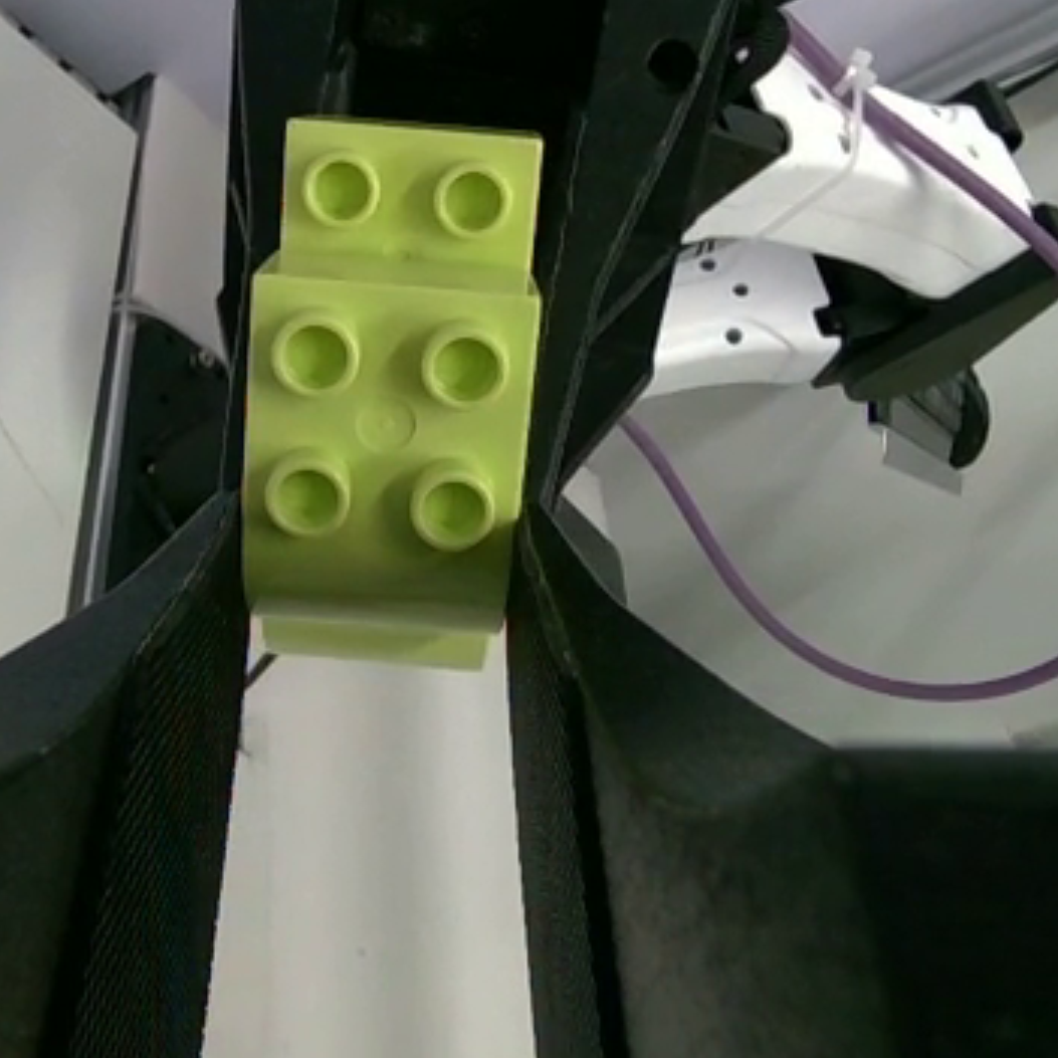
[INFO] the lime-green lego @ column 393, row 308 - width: 3 centimeters.
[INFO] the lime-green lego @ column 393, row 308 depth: 13 centimeters.
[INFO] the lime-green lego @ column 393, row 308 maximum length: 6 centimeters.
